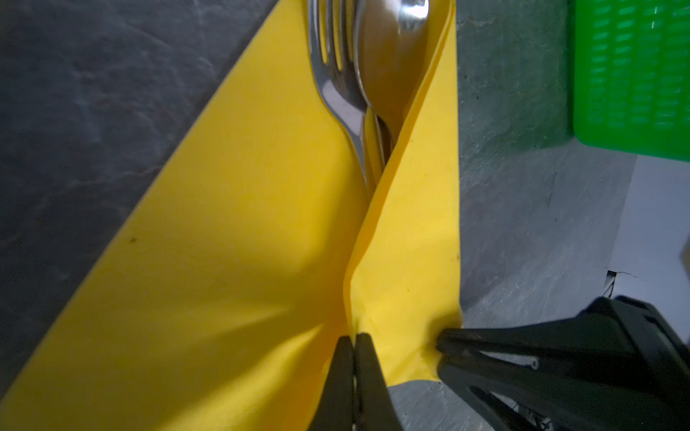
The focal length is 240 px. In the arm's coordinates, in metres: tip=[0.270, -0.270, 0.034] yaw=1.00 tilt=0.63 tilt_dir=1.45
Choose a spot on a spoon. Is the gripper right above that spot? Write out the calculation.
Spoon: pixel (389, 38)
Spot straight below the gripper: (324, 325)
Offset right in the image: about 0.022 m
Offset up in the image: about 0.109 m
Image right, in the arm's axes = (cos(yaw), sin(yaw)) = (cos(1.00), sin(1.00)) = (0.540, 0.841)
Image up, in the arm's axes = (-sin(yaw), cos(yaw)) = (-0.841, 0.540)
Move = offset right * image right + offset up * image up = 0.022 * (0.540, 0.841) + 0.109 * (-0.841, 0.540) = (-0.080, 0.077) m
Target = tip + move = (0.270, -0.270) + (-0.080, 0.077) = (0.190, -0.193) m
Length of the move = sqrt((-0.080)^2 + 0.077^2) = 0.111 m
Lined up (within 0.02 m)? 0.111 >= 0.02, so no
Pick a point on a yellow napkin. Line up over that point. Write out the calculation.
Yellow napkin: pixel (192, 336)
Spot straight below the gripper: (324, 325)
Offset right in the image: about -0.048 m
Offset up in the image: about 0.016 m, ignoring height (the point only appears below the landing spot because of the viewpoint)
Image right, in the arm's axes = (cos(yaw), sin(yaw)) = (cos(1.00), sin(1.00)) = (0.540, 0.841)
Image up, in the arm's axes = (-sin(yaw), cos(yaw)) = (-0.841, 0.540)
Move = offset right * image right + offset up * image up = -0.048 * (0.540, 0.841) + 0.016 * (-0.841, 0.540) = (-0.039, -0.032) m
Target = tip + move = (0.270, -0.270) + (-0.039, -0.032) = (0.231, -0.302) m
Length of the move = sqrt((-0.039)^2 + (-0.032)^2) = 0.050 m
Lined up before the move (within 0.02 m)? 0.050 >= 0.02, so no
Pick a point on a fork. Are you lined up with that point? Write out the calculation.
Fork: pixel (336, 81)
Spot straight below the gripper: (324, 325)
Offset right in the image: about 0.005 m
Offset up in the image: about 0.095 m
Image right, in the arm's axes = (cos(yaw), sin(yaw)) = (cos(1.00), sin(1.00)) = (0.540, 0.841)
Image up, in the arm's axes = (-sin(yaw), cos(yaw)) = (-0.841, 0.540)
Move = offset right * image right + offset up * image up = 0.005 * (0.540, 0.841) + 0.095 * (-0.841, 0.540) = (-0.077, 0.056) m
Target = tip + move = (0.270, -0.270) + (-0.077, 0.056) = (0.193, -0.214) m
Length of the move = sqrt((-0.077)^2 + 0.056^2) = 0.095 m
Lined up (within 0.02 m)? 0.095 >= 0.02, so no
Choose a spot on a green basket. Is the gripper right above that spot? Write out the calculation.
Green basket: pixel (631, 106)
Spot straight below the gripper: (324, 325)
Offset right in the image: about 0.228 m
Offset up in the image: about 0.102 m
Image right, in the arm's axes = (cos(yaw), sin(yaw)) = (cos(1.00), sin(1.00)) = (0.540, 0.841)
Image up, in the arm's axes = (-sin(yaw), cos(yaw)) = (-0.841, 0.540)
Move = offset right * image right + offset up * image up = 0.228 * (0.540, 0.841) + 0.102 * (-0.841, 0.540) = (0.037, 0.247) m
Target = tip + move = (0.270, -0.270) + (0.037, 0.247) = (0.307, -0.023) m
Length of the move = sqrt(0.037^2 + 0.247^2) = 0.250 m
Lined up (within 0.02 m)? 0.250 >= 0.02, so no
